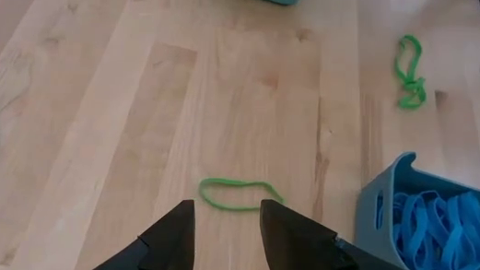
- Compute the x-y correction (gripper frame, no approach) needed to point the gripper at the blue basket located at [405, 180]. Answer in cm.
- Shift 17.1 cm right and 4.5 cm down.
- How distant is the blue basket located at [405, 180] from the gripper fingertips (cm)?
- Around 22.9 cm, I'd say.
